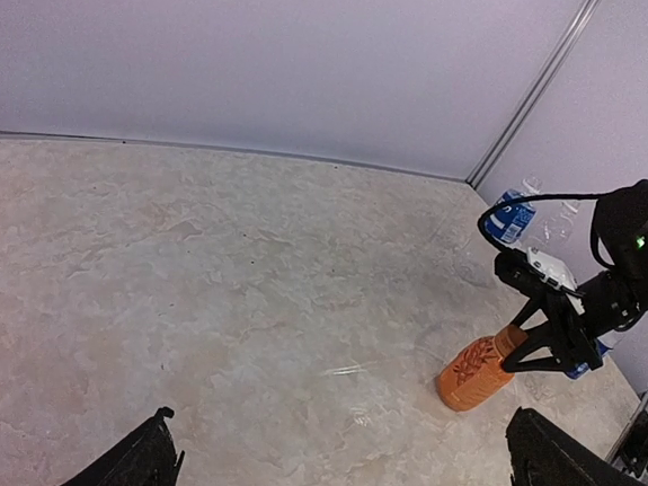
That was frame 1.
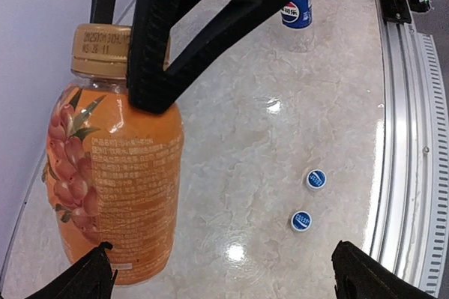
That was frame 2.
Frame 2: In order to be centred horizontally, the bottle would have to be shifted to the right.
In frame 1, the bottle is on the right.
